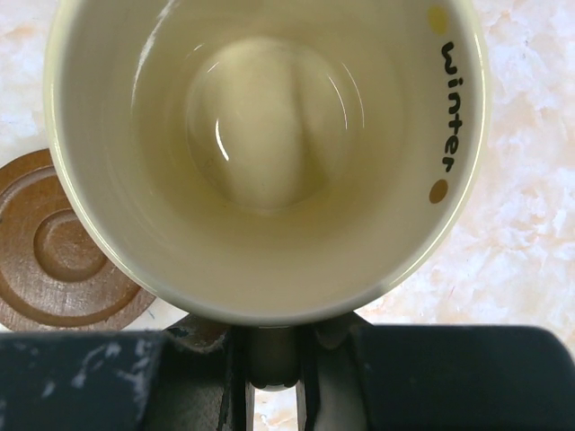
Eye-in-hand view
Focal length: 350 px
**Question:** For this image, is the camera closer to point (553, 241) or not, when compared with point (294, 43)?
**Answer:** No

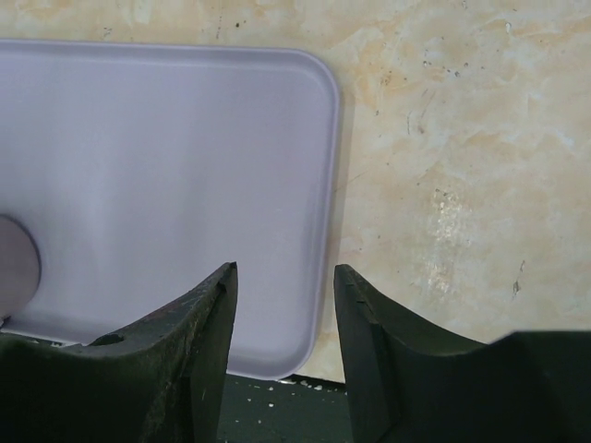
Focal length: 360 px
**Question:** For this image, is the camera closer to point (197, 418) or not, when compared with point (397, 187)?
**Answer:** Yes

